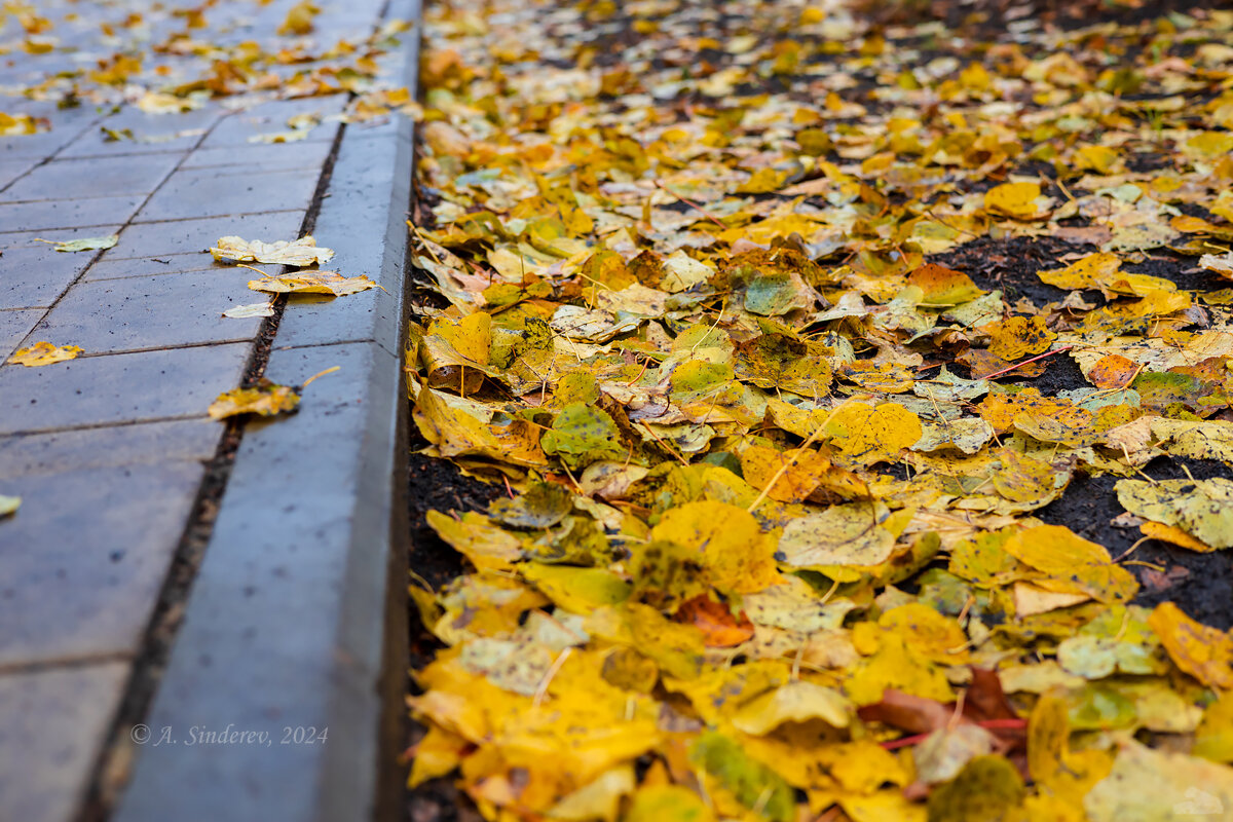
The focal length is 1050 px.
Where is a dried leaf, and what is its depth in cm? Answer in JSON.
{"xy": [271, 252], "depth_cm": 71.7}
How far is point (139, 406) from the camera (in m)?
0.556
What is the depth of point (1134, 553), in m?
0.538
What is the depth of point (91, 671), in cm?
41.6
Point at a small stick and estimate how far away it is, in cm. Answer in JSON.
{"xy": [1024, 363], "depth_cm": 69.1}
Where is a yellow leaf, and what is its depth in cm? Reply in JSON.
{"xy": [1072, 563], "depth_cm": 51.3}
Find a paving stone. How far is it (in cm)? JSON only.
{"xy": [153, 312], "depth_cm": 65.1}
